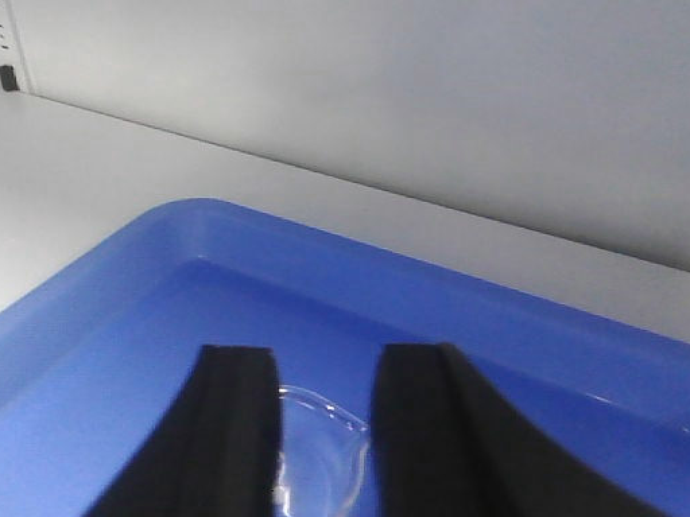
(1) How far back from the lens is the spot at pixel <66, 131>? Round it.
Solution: Looks like 0.54 m.
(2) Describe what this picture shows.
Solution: Two dark, blurry gripper fingers reach toward a clear, rounded object in a blue tray, which sits on a pale surface beside a pale wall.
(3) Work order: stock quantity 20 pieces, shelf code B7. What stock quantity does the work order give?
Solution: The work order gives a stock quantity of 20 pieces.
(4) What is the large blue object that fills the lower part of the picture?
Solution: A tray or shallow bin
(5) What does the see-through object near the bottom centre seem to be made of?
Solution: Clear plastic or glass
